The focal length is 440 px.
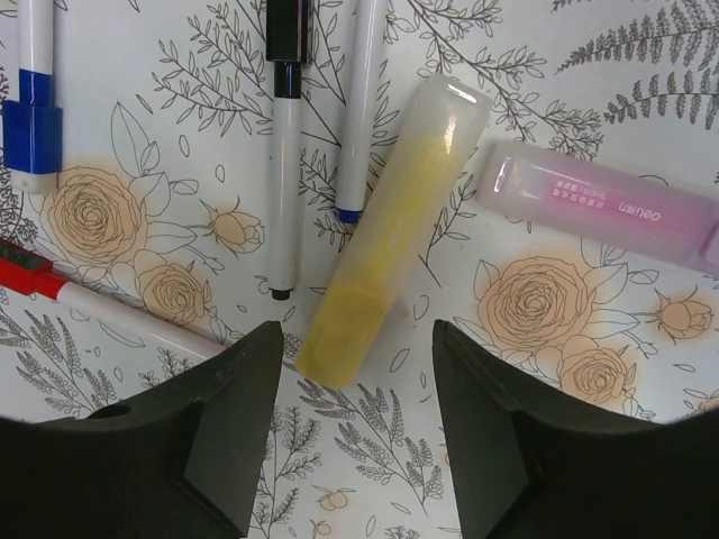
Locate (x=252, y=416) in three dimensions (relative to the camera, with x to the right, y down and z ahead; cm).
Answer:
(-2.6, 3.5, 10.8)

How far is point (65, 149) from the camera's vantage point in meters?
0.159

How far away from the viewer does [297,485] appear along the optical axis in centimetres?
20.5

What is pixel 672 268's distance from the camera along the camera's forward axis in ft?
0.525

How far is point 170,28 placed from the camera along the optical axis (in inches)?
5.67

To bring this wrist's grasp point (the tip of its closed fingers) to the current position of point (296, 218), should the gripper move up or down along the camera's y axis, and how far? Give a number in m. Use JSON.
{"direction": "up", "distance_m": 0.039}

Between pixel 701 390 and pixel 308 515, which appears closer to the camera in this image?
pixel 701 390

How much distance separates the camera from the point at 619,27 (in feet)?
0.446

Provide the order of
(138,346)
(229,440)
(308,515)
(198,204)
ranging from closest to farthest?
(229,440) → (198,204) → (138,346) → (308,515)

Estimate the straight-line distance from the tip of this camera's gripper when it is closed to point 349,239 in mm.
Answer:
34

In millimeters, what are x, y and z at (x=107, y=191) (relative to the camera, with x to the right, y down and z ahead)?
(-94, -31, 164)

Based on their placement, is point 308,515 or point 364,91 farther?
point 308,515

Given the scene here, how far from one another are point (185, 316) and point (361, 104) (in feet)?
0.352

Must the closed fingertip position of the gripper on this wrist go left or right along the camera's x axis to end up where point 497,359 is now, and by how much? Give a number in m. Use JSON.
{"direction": "right", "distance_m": 0.034}

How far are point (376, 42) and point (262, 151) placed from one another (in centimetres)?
5.3

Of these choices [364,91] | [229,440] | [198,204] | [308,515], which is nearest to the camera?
[229,440]

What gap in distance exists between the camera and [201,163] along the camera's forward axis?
15.8cm

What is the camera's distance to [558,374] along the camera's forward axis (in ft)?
0.580

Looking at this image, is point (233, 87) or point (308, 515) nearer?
point (233, 87)

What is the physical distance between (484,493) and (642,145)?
0.415 ft

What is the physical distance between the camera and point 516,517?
0.232ft

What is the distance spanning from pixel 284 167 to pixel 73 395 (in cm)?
14.5

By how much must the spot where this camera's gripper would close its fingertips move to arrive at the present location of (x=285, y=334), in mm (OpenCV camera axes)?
(-29, 5, 29)

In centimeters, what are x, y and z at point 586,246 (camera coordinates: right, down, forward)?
(8.2, -1.0, 15.9)

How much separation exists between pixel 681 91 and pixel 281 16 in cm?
12.9

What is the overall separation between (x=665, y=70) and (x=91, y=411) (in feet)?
0.853

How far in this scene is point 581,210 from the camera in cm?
14.1
